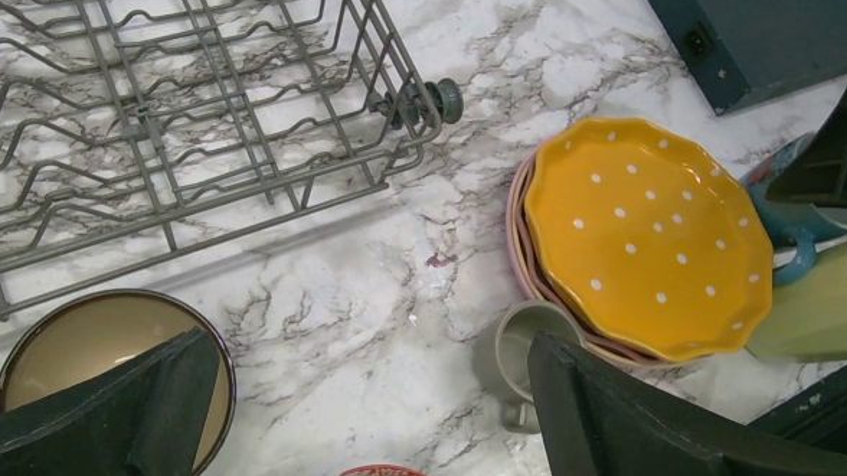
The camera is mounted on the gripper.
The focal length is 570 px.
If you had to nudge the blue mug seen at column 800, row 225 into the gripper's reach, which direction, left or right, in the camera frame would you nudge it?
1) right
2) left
2

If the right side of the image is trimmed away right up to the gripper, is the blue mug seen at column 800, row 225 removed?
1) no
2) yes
2

